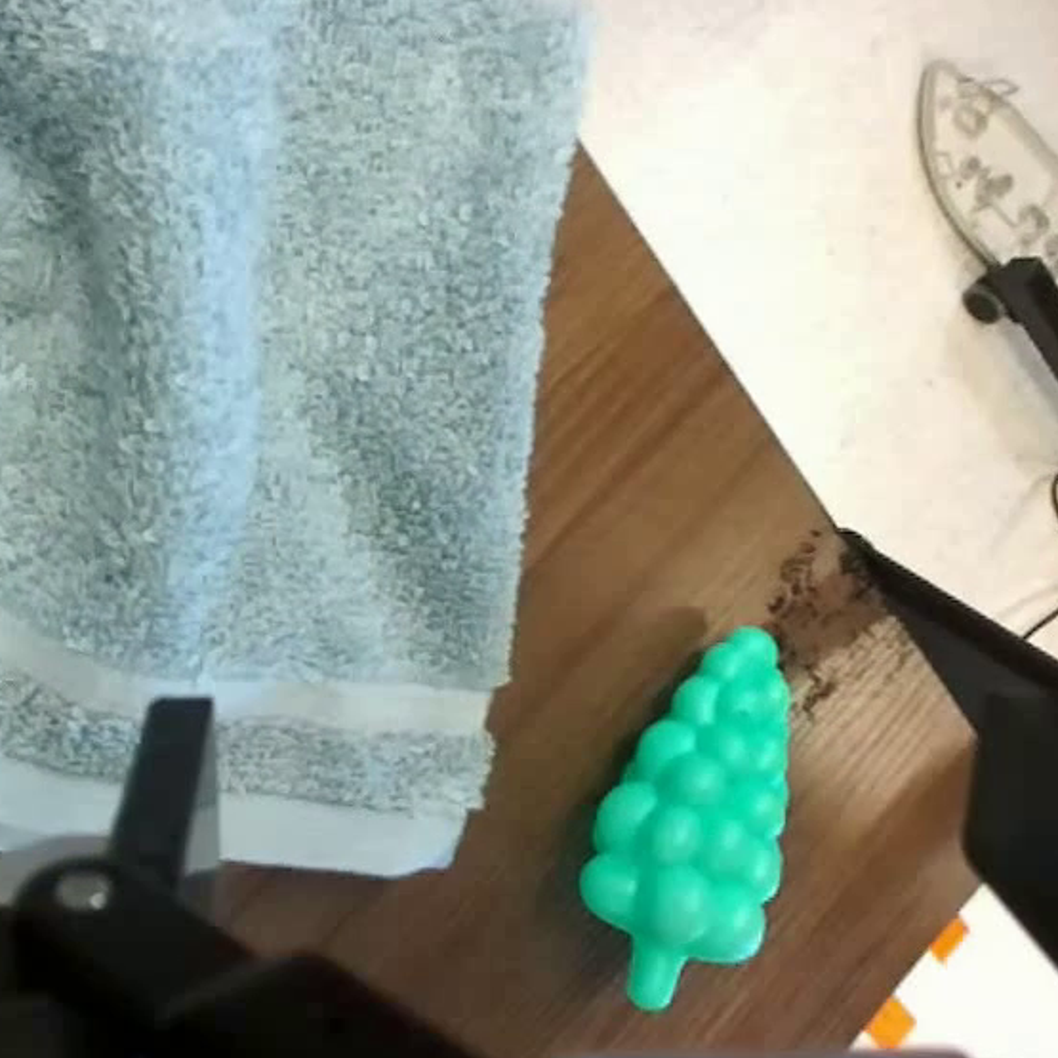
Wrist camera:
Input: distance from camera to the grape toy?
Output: about 283 mm
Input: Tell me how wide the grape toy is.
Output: about 37 mm
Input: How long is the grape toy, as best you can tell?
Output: about 85 mm
